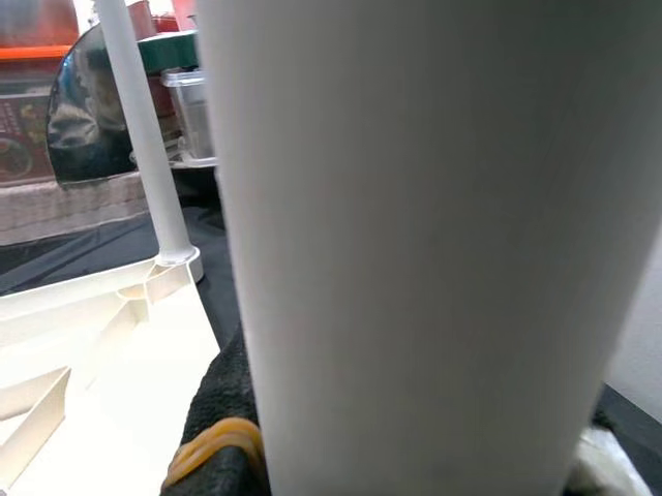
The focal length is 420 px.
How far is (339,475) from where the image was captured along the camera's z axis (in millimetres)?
62

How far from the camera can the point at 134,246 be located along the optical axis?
632 millimetres

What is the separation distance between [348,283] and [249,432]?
1.32 inches

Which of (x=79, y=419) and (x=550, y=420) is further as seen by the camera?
(x=79, y=419)

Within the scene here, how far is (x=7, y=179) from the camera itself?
0.952 meters

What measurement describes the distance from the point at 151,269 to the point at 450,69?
521 mm

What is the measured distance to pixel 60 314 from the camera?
1.465 feet

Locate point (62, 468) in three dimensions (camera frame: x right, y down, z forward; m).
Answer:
(-0.197, 0.163, 0.299)

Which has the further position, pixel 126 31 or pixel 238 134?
pixel 126 31

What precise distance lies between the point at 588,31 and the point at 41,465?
397 mm

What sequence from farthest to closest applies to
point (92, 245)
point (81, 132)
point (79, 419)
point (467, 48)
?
1. point (81, 132)
2. point (92, 245)
3. point (79, 419)
4. point (467, 48)

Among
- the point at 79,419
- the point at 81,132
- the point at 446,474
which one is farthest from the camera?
the point at 81,132

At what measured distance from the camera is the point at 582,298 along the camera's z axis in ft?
0.164

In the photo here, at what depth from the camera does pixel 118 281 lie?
0.492m

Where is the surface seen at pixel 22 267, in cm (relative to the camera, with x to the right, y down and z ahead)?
(-45.0, 3.4, 59.5)

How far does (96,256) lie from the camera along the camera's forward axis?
609 mm

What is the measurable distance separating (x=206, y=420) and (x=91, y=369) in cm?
37.8

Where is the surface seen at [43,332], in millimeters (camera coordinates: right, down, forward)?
(-310, 94, 440)

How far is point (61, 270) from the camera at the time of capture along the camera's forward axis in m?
0.580

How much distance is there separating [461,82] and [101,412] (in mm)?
397

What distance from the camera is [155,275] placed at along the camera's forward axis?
0.493 m

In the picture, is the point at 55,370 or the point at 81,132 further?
the point at 81,132

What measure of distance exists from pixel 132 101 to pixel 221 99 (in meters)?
0.438
